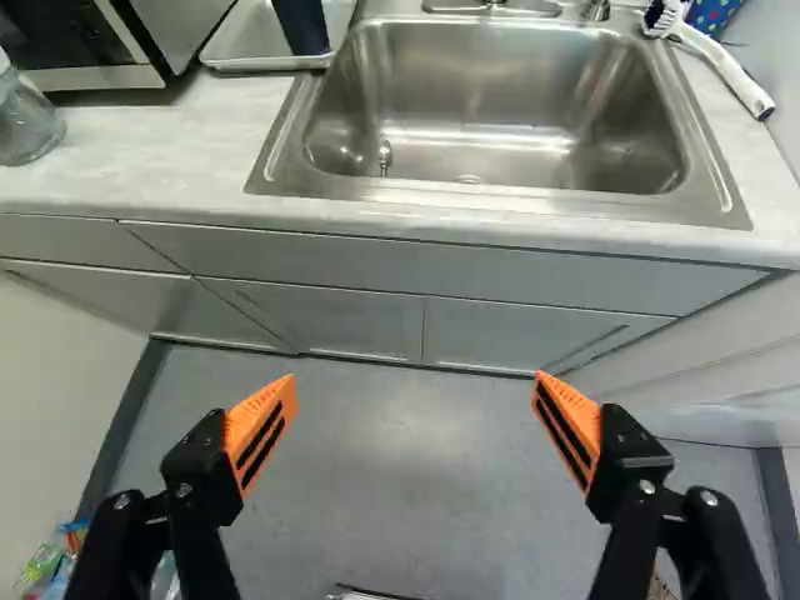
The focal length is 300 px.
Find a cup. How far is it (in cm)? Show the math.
Position in the image: (301, 24)
Edge pixels: (283, 30), (326, 21)
Size in the image = √((326 - 283)² + (30 - 21)²) = 44 px
Physical size ≈ 7.0 cm
Distance from the camera = focal length · physical size / size in the image = 300 · 7.0 / 44 = 47.7 cm
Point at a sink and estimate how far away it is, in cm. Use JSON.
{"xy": [500, 99], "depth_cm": 64.5}
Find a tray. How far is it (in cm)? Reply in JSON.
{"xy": [249, 38], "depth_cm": 50.5}
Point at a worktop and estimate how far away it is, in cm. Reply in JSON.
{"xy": [143, 138], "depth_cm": 43.9}
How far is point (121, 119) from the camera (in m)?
0.46
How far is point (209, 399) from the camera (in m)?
1.09
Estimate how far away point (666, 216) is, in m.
0.36
